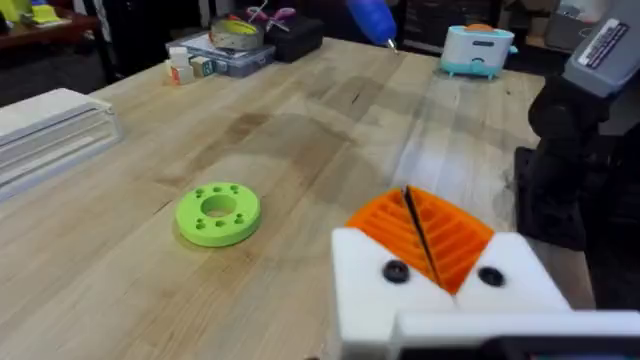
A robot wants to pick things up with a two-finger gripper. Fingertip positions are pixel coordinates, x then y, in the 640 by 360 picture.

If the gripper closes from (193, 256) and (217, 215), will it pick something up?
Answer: Yes

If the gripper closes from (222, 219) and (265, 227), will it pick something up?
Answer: Yes

